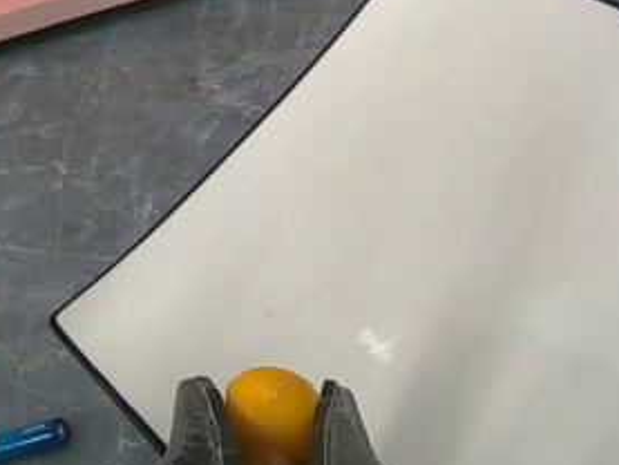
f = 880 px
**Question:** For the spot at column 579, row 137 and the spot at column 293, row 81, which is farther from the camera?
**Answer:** The spot at column 293, row 81

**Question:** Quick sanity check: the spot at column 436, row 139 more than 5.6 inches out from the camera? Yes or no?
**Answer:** Yes

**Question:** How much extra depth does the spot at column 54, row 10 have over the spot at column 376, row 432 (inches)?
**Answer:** Approx. 6 inches

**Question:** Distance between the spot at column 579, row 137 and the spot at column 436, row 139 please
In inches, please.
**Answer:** Approx. 2 inches

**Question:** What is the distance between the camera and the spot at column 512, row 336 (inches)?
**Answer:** Approx. 10 inches

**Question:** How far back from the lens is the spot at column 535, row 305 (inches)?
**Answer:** Approx. 10 inches

